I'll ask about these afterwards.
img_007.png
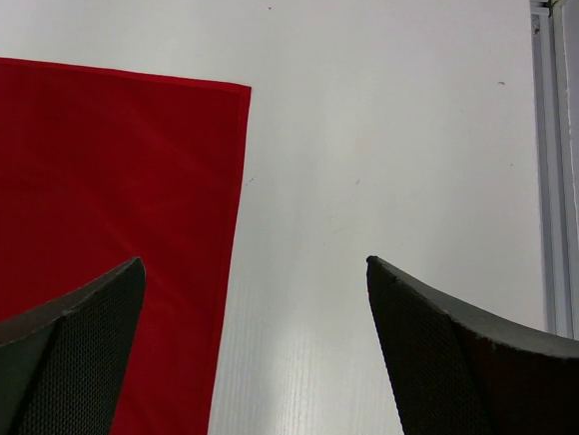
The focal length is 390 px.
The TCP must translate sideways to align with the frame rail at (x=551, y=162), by 30.5 centimeters to the right.
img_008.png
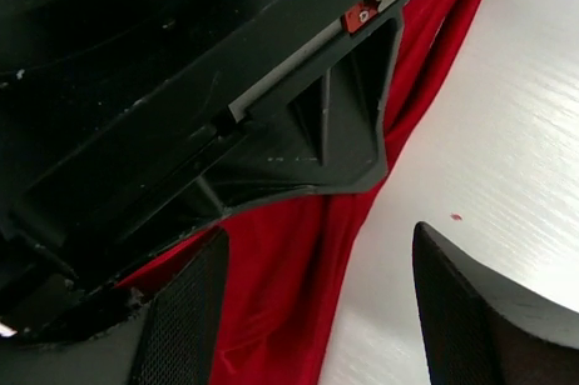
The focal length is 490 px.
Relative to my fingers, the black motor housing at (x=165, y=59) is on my left.
